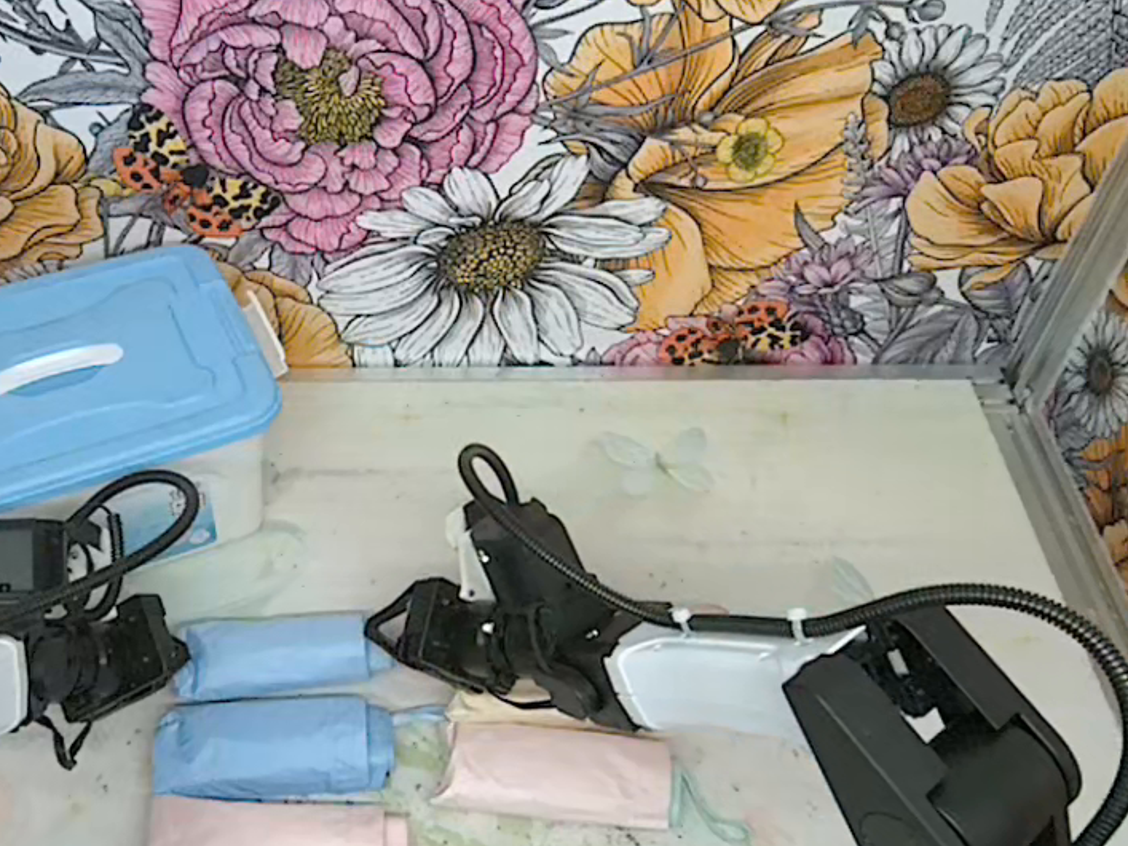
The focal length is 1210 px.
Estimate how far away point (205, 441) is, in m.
0.958
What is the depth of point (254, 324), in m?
1.053
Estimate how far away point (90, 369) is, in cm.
99.5
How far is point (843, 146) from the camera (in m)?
1.083
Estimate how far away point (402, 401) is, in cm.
123.3
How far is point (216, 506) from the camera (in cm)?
105.0
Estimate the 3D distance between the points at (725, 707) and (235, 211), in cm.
68.8
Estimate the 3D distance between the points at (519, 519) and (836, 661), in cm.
28.8
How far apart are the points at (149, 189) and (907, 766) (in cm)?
83.5
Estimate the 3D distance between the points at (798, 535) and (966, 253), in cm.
33.0
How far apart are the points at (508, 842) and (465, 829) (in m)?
0.035
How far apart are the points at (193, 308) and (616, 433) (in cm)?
42.8
